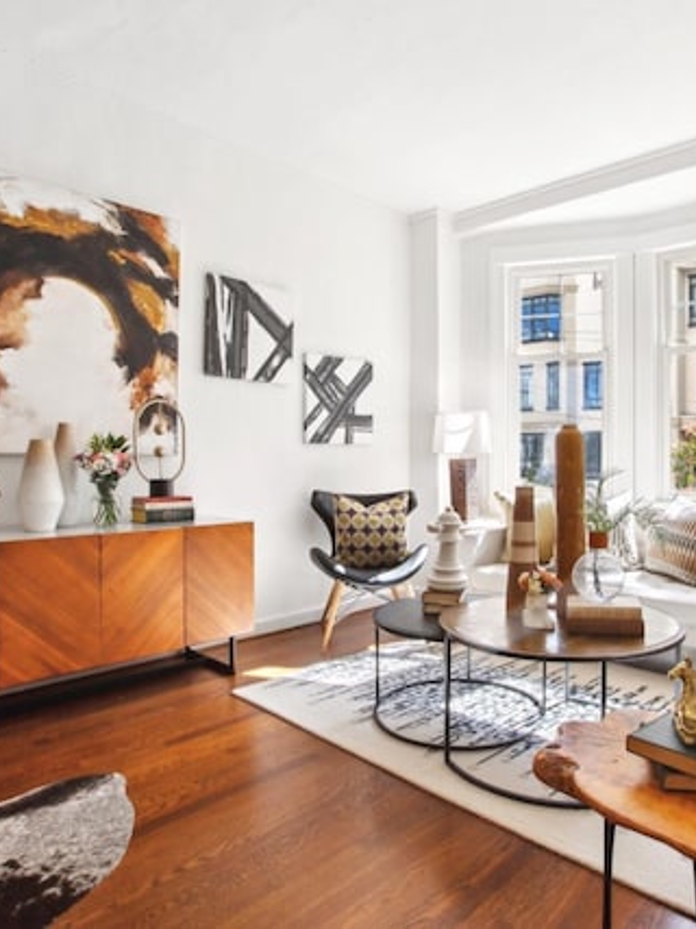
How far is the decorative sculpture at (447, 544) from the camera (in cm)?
286.9
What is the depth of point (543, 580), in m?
2.355
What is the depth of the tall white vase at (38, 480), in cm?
290.0
